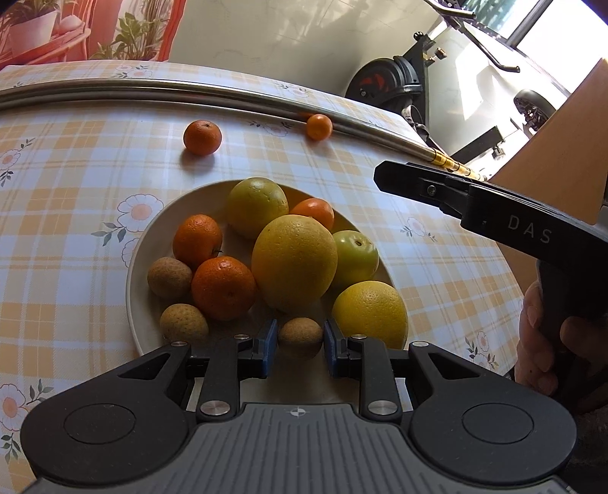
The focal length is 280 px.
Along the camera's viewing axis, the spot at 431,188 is thirteen centimetres out.
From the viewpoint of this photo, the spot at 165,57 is eighty-eight centimetres away.
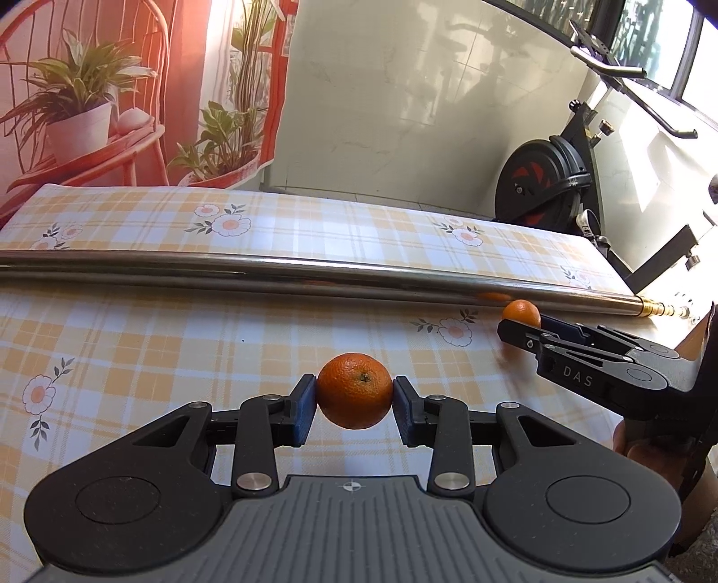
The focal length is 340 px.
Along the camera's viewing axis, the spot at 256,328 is twenty-three centimetres out.
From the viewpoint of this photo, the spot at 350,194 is one hundred thirty-eight centimetres away.
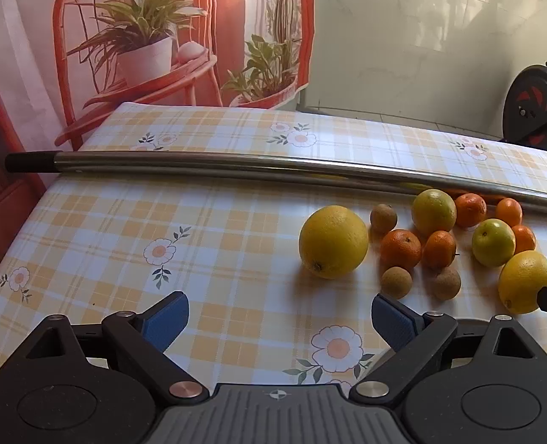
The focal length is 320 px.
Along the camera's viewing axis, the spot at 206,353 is twenty-two centimetres out.
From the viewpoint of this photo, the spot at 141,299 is twenty-five centimetres away.
